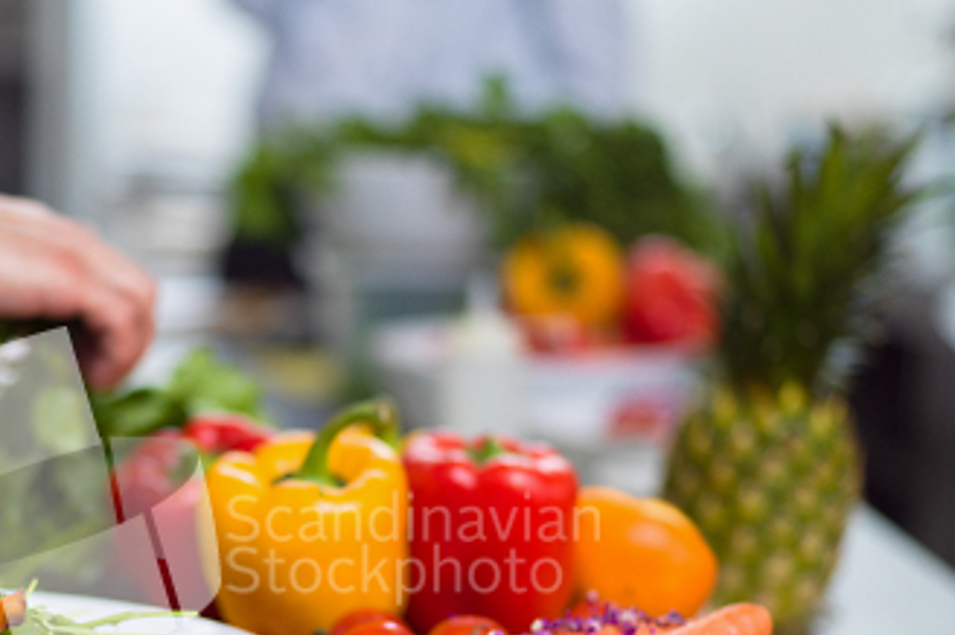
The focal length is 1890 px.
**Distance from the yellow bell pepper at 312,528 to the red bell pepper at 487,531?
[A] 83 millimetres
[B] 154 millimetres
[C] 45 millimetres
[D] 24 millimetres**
A

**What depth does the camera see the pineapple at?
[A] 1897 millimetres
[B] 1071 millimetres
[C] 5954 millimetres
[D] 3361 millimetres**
B

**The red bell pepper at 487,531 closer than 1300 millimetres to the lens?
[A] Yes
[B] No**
A

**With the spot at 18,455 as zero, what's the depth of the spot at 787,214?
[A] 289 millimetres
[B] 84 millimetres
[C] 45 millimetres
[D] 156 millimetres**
D

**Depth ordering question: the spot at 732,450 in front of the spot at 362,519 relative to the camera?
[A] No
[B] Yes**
A

